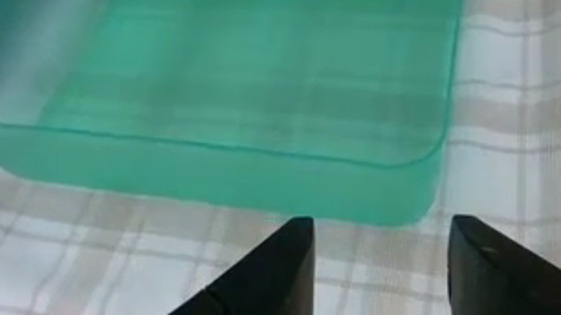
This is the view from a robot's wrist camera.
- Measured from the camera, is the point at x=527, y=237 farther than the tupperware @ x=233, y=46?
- no
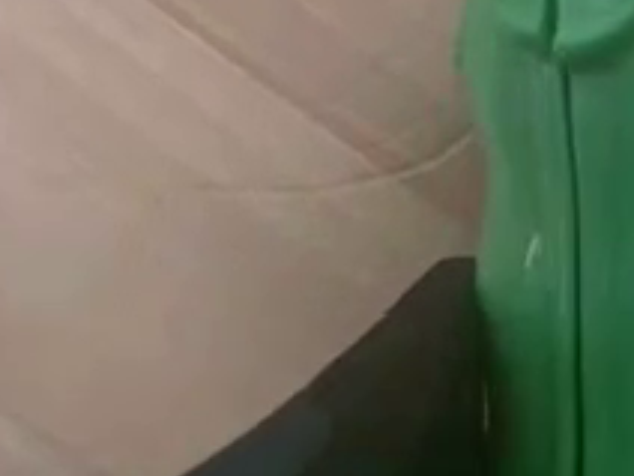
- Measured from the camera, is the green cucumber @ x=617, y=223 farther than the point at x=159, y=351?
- no
